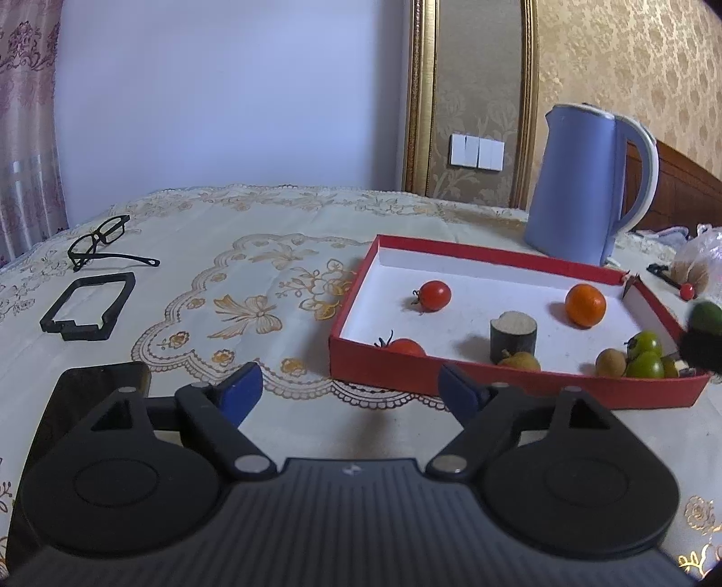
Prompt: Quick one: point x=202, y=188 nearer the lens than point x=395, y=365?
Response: nope

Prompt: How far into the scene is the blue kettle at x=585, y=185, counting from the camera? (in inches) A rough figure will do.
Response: roughly 14 inches

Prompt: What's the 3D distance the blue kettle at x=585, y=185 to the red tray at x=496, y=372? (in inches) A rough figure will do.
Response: roughly 14 inches

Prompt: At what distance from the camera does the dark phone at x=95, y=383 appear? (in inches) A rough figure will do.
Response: roughly 7 inches

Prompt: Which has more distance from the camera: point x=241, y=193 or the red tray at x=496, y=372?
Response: point x=241, y=193

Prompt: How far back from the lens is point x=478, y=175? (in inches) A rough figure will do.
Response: roughly 35 inches

